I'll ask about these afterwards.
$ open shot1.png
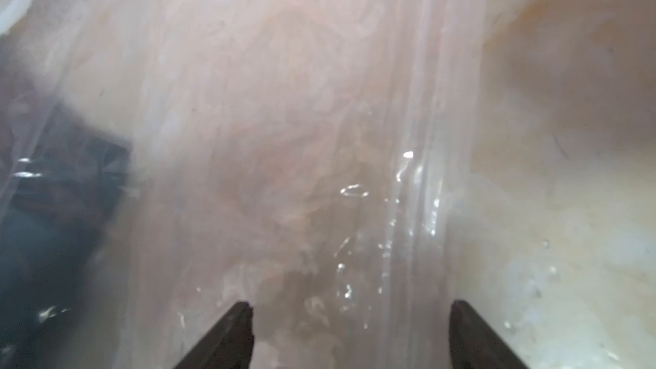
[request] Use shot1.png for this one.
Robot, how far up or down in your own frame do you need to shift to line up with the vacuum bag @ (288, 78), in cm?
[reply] up 5.9 cm
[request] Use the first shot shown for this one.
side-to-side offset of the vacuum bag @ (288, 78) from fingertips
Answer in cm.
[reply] left 2.6 cm
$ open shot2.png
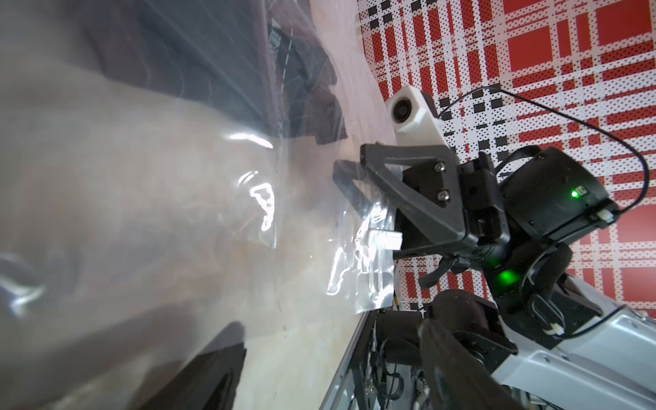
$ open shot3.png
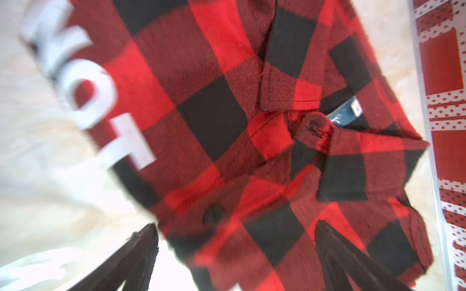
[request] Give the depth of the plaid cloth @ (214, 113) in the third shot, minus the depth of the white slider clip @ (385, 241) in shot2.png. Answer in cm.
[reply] -4.2 cm
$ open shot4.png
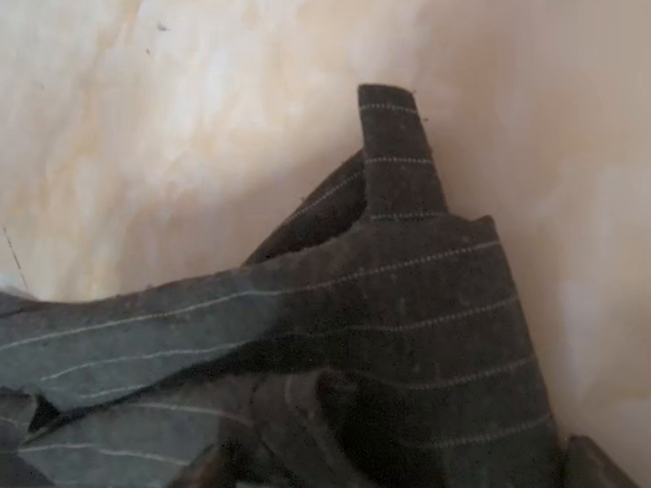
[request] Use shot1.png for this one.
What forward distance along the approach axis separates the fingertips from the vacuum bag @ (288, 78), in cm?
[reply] 6.6 cm
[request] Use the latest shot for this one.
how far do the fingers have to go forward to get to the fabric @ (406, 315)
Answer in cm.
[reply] 1.1 cm
